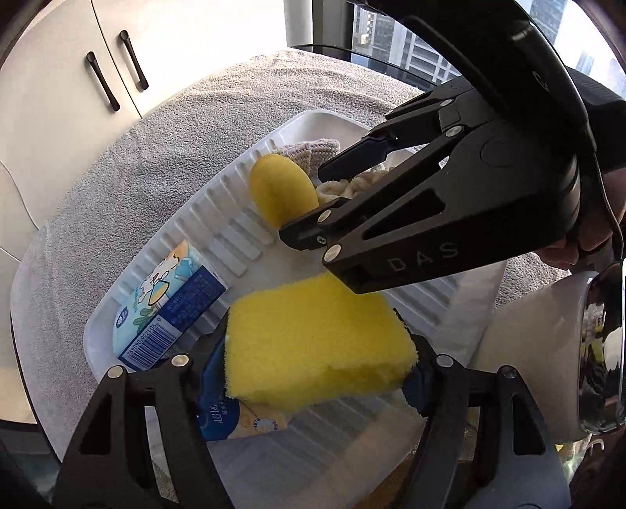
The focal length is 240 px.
farther from camera: the toy at (x=282, y=188) or the white ribbed tray at (x=219, y=204)? Answer in a sentence. Looking at the toy at (x=282, y=188) and the white ribbed tray at (x=219, y=204), the one further back is the white ribbed tray.
farther from camera: the yellow sponge at (x=317, y=345) or the spot at (x=344, y=418)? Answer in a sentence. Looking at the yellow sponge at (x=317, y=345) and the spot at (x=344, y=418), the one further back is the spot at (x=344, y=418).
farther from camera: the spot at (x=394, y=204) or the spot at (x=245, y=139)? Answer in a sentence. Looking at the spot at (x=394, y=204) and the spot at (x=245, y=139), the one further back is the spot at (x=245, y=139).
farther from camera: the spot at (x=275, y=401) or the spot at (x=238, y=410)? Answer in a sentence. Looking at the spot at (x=275, y=401) and the spot at (x=238, y=410), the one further back is the spot at (x=238, y=410).
farther from camera: the spot at (x=107, y=206) or the blue-and-yellow packet at (x=231, y=423)? Answer in a sentence. Looking at the spot at (x=107, y=206) and the blue-and-yellow packet at (x=231, y=423), the one further back is the spot at (x=107, y=206).
